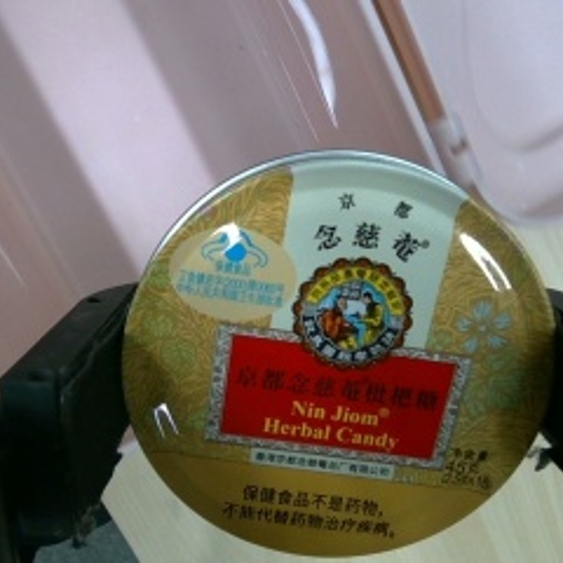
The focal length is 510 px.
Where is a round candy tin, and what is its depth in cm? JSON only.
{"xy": [341, 322], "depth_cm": 6.8}
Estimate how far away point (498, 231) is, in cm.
6.8
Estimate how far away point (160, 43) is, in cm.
24.6
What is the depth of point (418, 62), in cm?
14.3
